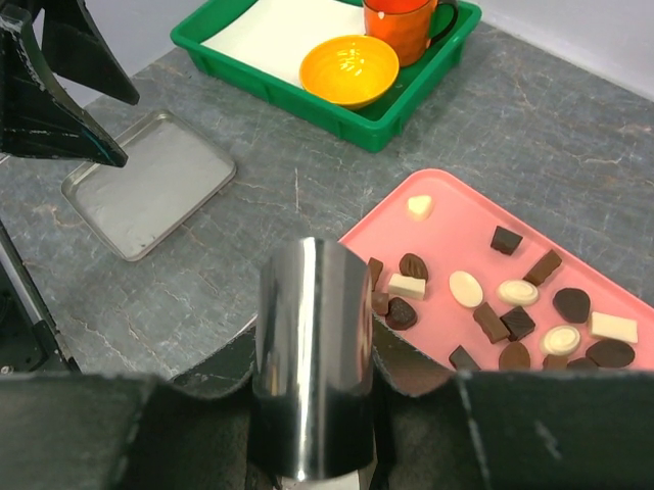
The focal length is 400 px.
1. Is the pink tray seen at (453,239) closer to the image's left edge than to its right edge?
no
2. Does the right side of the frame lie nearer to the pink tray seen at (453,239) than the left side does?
yes
